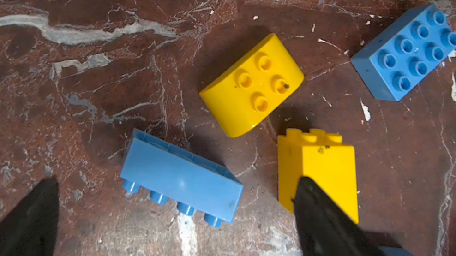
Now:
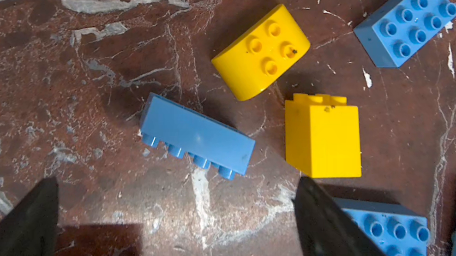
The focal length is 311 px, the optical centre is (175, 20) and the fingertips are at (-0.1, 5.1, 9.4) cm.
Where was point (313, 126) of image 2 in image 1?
[306, 168]
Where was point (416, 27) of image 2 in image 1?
[416, 58]
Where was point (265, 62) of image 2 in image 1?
[254, 98]
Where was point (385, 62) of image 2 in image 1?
[384, 95]
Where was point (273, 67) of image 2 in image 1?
[263, 102]
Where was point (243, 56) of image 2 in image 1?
[232, 91]
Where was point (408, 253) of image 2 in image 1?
out of view
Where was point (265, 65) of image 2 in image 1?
[255, 101]
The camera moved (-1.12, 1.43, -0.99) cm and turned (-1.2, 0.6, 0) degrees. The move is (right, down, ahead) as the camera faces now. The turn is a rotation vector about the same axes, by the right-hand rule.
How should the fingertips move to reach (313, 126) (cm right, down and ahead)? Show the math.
Same point in image 1: (306, 168)
Lens distortion: small
Corrected for the turn = (306, 168) rotated by (1.2, -0.6, 0) degrees = (301, 159)
Shift in y = 159 - 126 = 33 px
Pixels from centre = 159 - 20 = 139 px
Depth = (focal length × move down - pixels from centre × move ahead) / shift = (311 × 1.43 - 139 × (-0.99)) / 33 = (444.73 - (-137.61)) / 33 = 582.34 / 33 = 17.6 cm
Right of the camera ≈ 7.9 cm
Down from the camera ≈ 5.6 cm
From the fingertips = (right, down, depth) - fingertips = (7.9, 5.6, 17.6) - (-0.1, 5.1, 9.4) = (8.0, 0.5, 8.2) cm
Would the fingertips close on that exact spot? no
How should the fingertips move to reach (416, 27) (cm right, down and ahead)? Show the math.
Same point in image 1: (416, 58)
Lens distortion: small, but non-square pixels can throw off triangulation
Estimated depth ≈ 21.6 cm
Right of the camera = (x - centre x) × depth / focal length = (416 - 175) × 21.6 / 311 = 16.7 cm
Down from the camera = (y - centre y) × depth / focal length = (27 - 20) × 21.6 / 311 = 0.5 cm
From the fingertips = (right, down, depth) - fingertips = (16.7, 0.5, 21.6) - (-0.1, 5.1, 9.4) = (16.8, -4.6, 12.2) cm
Would the fingertips close on that exact spot? no
